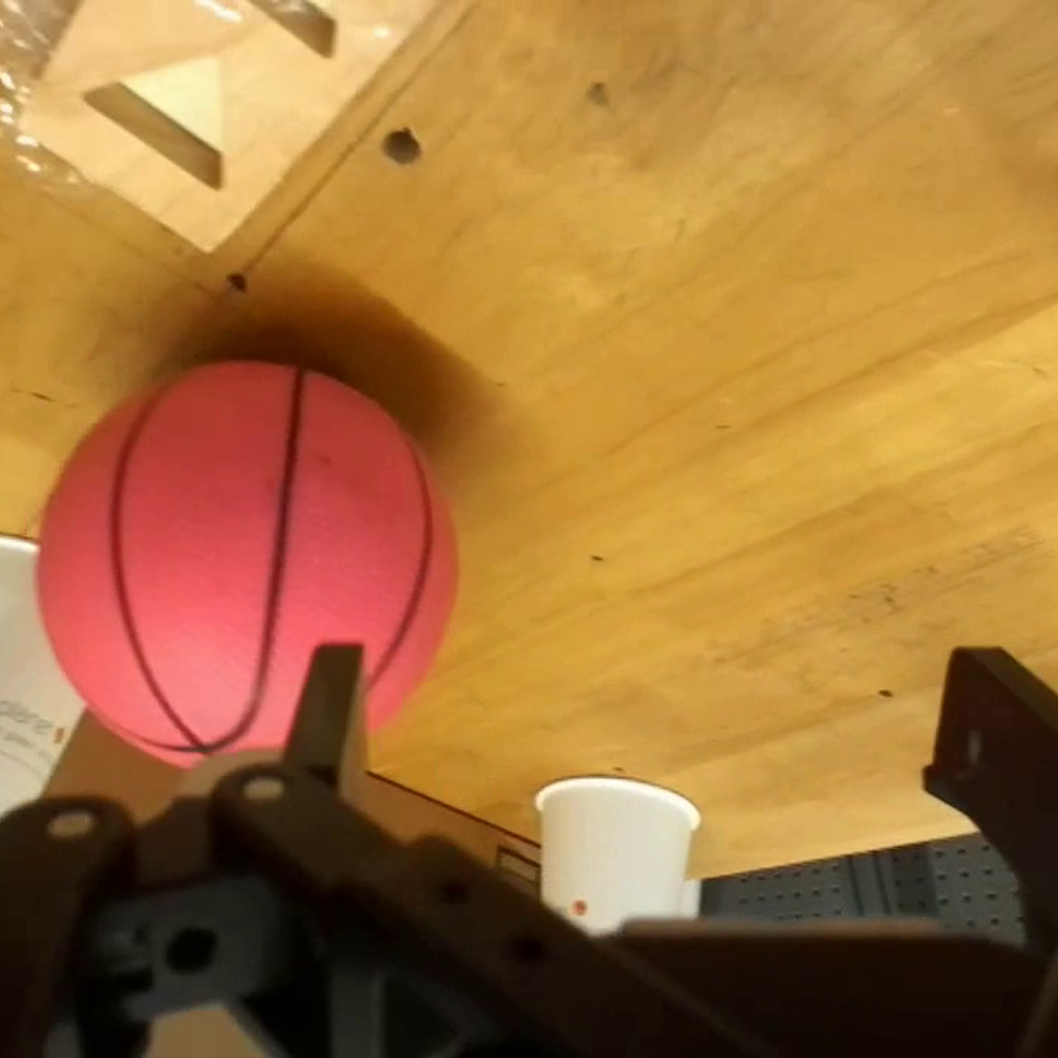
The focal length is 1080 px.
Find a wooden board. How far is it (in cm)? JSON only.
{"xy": [857, 303], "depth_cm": 27.5}
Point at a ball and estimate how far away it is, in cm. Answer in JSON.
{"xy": [244, 538], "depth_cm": 25.6}
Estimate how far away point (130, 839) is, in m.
0.108
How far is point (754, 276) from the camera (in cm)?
27.3
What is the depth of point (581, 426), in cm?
33.1
